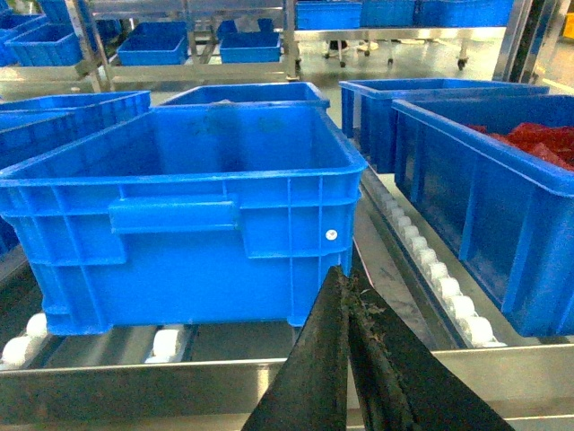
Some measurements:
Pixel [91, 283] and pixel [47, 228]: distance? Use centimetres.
It's about 6.2 cm.
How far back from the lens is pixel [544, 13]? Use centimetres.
It's about 85.3 cm away.
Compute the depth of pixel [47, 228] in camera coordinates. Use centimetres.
Maybe 30.7 cm.
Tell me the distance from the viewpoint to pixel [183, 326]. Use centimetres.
Looks like 37.9 cm.
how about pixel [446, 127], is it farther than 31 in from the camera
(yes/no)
No.
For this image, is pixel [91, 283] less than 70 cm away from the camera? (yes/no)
Yes.
